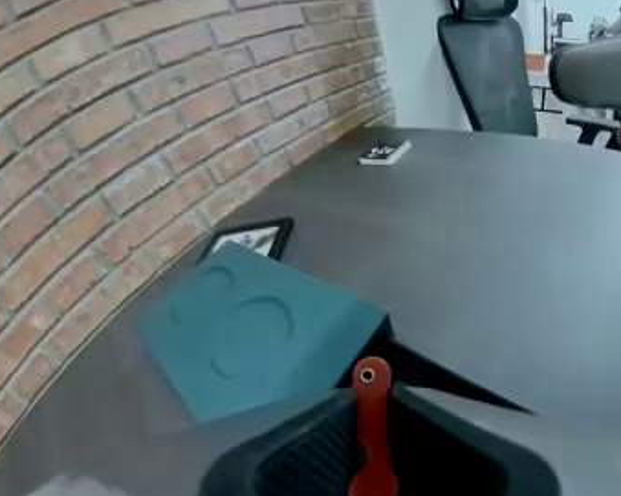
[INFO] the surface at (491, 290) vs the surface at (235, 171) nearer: surface at (491, 290)
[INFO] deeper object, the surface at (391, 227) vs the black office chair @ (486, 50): black office chair @ (486, 50)
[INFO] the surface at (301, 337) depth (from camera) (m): 0.210
